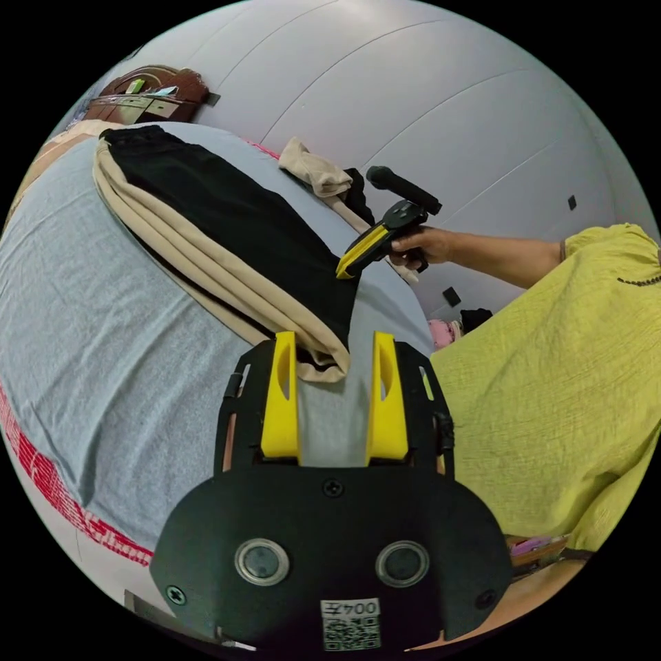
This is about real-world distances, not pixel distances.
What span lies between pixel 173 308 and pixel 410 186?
360 millimetres

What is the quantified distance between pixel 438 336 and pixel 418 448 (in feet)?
4.725

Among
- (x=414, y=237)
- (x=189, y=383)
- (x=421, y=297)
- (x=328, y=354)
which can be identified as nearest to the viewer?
(x=189, y=383)

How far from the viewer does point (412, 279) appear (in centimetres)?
87.3

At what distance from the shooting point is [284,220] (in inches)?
12.87

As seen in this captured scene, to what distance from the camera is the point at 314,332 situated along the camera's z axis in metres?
0.183

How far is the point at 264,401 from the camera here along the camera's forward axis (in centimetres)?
7.8

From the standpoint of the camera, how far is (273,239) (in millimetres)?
287

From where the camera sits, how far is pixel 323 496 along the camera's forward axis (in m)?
0.044

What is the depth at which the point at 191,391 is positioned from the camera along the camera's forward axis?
0.130 metres

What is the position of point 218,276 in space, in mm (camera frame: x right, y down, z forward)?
(-105, -55, 154)

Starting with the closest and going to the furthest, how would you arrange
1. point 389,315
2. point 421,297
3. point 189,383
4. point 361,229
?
point 189,383 < point 389,315 < point 361,229 < point 421,297

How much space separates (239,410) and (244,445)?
0.017 m

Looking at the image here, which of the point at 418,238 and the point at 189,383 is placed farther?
the point at 418,238

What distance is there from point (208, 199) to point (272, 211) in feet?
0.406

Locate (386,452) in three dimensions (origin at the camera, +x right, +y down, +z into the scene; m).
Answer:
(0.019, 0.042, 0.061)

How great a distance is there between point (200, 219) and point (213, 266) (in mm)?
121

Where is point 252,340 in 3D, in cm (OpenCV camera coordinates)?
(-8.5, 0.4, 19.3)

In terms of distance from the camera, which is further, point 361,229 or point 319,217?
point 361,229

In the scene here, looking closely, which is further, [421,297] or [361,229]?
[421,297]

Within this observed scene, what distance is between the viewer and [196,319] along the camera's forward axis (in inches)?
6.39

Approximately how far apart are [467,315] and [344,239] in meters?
1.180

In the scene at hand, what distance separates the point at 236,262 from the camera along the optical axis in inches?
6.29
